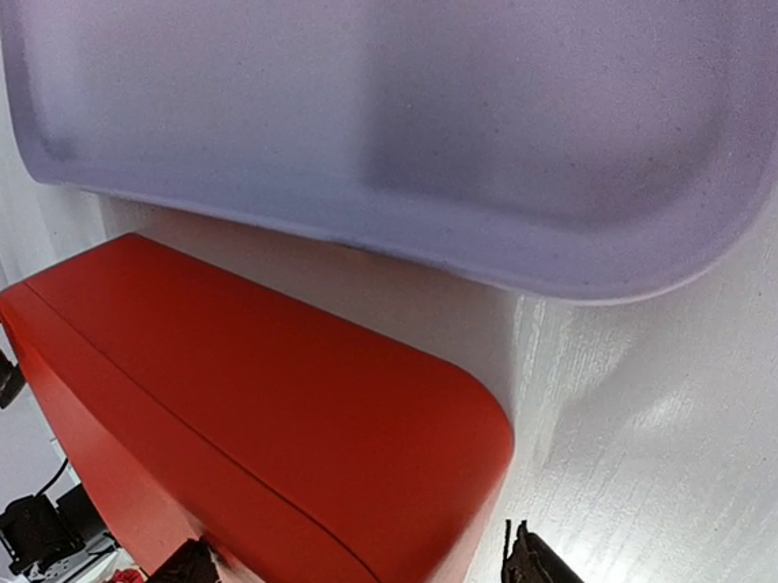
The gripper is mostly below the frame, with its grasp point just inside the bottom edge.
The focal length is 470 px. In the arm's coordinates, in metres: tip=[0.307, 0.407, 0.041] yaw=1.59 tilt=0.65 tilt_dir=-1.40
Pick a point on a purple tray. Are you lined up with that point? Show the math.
Purple tray: at (563, 149)
Going straight down, the gripper lands at: (451, 452)
Gap right in the picture ≈ 0.016 m
Gap up in the picture ≈ 0.082 m
Picture right, in the arm's axes = (cos(yaw), sin(yaw)) = (cos(1.59), sin(1.59)) = (-0.019, 1.000)
Picture up, in the arm's axes = (-sin(yaw), cos(yaw)) = (-1.000, -0.019)
Move = gap right × picture right + gap up × picture up = 0.016 × (-0.019, 1.000) + 0.082 × (-1.000, -0.019) = (-0.082, 0.014) m
New position = tip + move = (0.307, 0.407) + (-0.082, 0.014) = (0.225, 0.421) m
Length of the move = √((-0.082)² + 0.014²) = 0.083 m
Lined up (within 0.02 m)? 0.083 ≥ 0.02, so no
